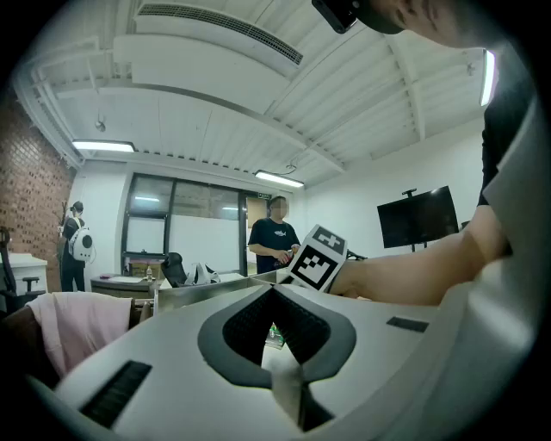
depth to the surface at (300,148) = 95 in
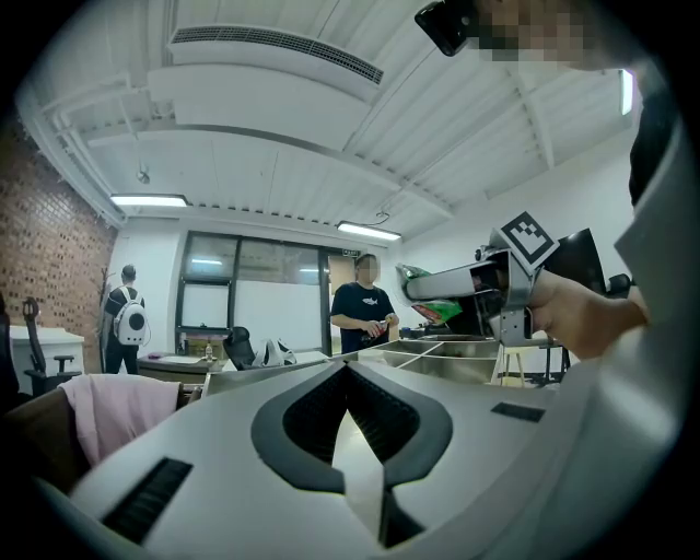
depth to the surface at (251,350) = 68 in
